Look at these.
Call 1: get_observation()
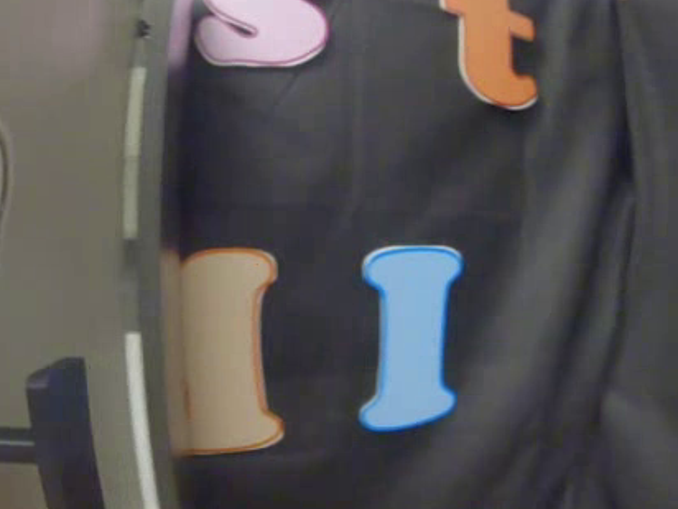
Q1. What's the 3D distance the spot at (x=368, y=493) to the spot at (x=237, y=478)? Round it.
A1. 0.22 m.

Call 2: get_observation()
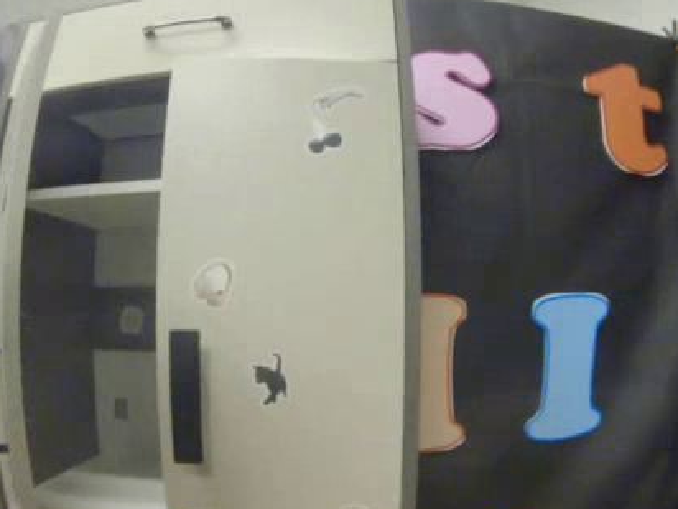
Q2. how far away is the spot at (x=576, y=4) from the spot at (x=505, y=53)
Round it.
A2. 1.38 m.

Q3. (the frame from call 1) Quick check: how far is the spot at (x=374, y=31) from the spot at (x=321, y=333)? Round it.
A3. 0.53 m.

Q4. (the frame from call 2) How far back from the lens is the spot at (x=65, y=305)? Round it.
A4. 0.72 m.

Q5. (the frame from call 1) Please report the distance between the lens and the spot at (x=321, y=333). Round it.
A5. 0.74 m.

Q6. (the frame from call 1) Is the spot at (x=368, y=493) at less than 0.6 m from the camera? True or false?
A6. False.

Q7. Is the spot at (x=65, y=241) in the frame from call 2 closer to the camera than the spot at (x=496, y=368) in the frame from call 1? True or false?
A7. True.

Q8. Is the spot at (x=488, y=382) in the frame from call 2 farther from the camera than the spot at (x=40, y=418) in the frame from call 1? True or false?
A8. True.

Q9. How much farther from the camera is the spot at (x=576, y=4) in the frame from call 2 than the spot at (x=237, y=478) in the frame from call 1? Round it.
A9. 1.18 m.

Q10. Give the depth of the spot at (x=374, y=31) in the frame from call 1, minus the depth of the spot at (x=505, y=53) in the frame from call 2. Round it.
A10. -0.21 m.

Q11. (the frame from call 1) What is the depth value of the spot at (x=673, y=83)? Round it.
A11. 0.83 m.

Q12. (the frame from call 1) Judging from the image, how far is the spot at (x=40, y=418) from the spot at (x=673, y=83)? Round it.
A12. 1.11 m.

